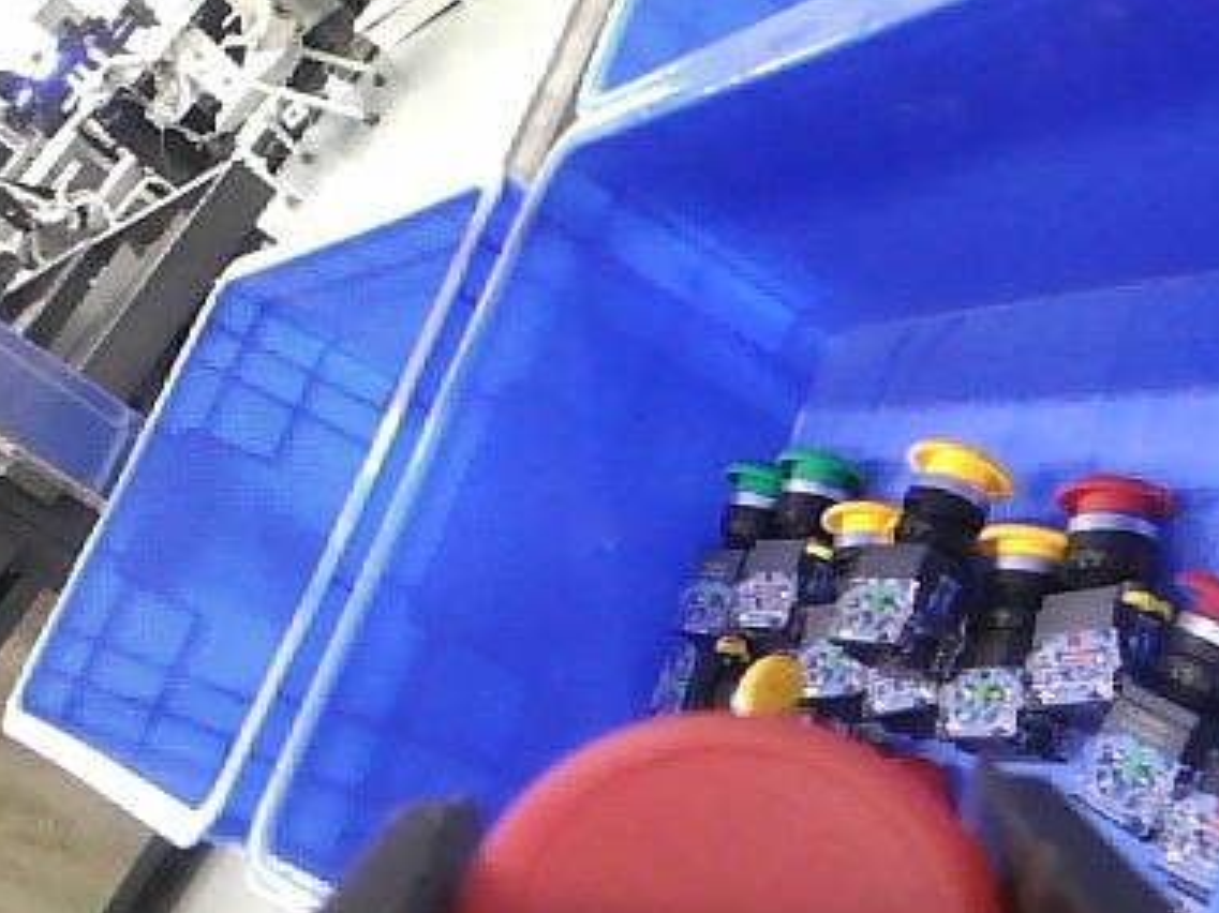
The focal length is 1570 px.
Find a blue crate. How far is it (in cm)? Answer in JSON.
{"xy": [149, 689], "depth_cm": 101.2}
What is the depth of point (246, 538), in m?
1.045
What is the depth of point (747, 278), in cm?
69.5
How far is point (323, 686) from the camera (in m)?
0.596
